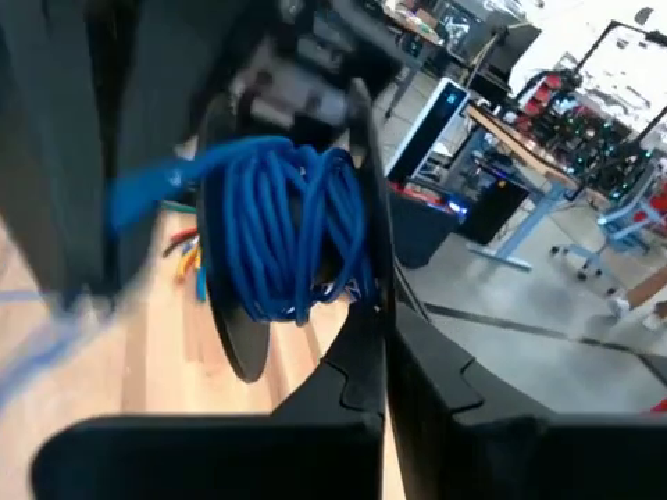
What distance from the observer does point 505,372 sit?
213.7 centimetres

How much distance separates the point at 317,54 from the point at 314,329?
13.13 inches

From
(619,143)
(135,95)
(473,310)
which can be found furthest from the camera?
(619,143)

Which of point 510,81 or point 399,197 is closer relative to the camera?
point 399,197

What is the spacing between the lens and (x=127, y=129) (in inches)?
2.83

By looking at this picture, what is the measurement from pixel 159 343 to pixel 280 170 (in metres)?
0.292

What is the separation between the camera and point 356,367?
7.0 centimetres

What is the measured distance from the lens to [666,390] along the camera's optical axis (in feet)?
9.508

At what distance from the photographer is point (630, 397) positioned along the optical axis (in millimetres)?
2575

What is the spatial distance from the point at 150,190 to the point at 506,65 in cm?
389.8

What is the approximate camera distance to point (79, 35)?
0.237ft

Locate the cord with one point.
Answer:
[284,229]

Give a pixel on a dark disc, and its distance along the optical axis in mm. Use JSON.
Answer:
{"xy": [242, 347], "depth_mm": 116}

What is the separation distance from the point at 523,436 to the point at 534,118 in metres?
3.844

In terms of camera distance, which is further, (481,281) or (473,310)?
(481,281)

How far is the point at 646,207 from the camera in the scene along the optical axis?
3.544 m

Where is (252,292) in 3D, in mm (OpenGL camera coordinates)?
(-19, -10, -105)

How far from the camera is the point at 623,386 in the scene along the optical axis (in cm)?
263.9

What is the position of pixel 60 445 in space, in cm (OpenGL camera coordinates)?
(-2.0, -1.5, -3.3)
